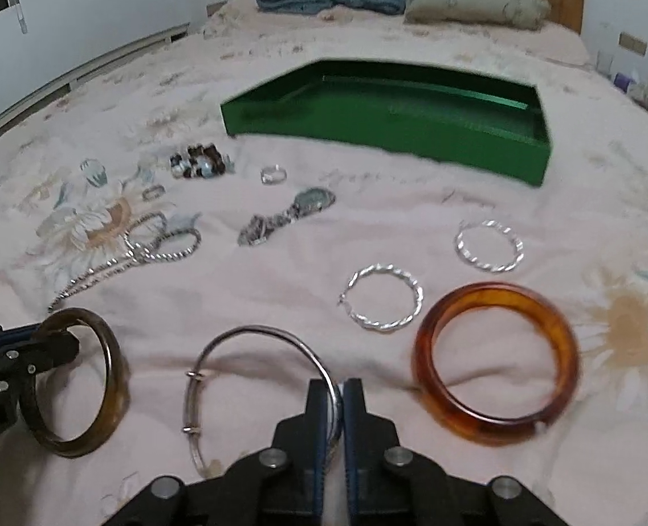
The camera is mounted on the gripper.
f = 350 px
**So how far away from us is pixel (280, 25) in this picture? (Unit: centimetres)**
120.9cm or so.

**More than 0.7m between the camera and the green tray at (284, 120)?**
no

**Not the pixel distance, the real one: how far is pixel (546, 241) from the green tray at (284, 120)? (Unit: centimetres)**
Looks like 23.5cm.

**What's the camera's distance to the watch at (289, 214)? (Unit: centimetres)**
Maybe 22.1cm.

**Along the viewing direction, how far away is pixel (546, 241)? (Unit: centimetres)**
I'd say 18.1cm.

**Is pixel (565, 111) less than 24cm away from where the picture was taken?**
no

